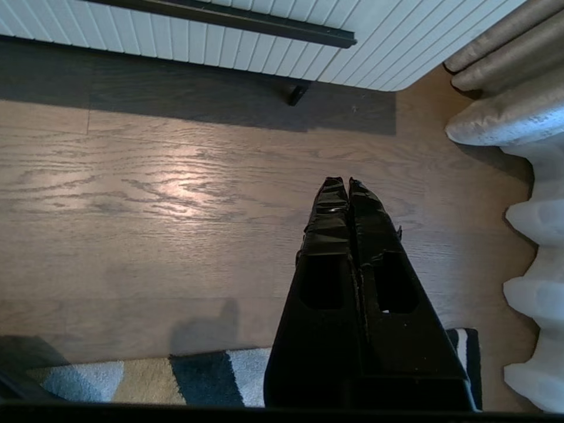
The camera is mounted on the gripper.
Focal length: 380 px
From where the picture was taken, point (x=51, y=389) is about 22.3 in away.
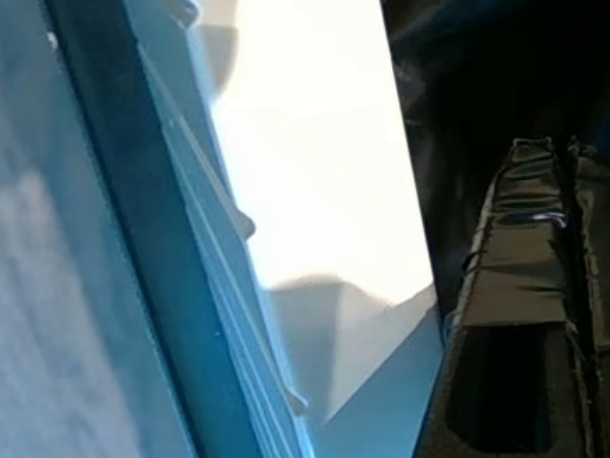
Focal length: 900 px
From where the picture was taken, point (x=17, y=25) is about 18.4 in away.
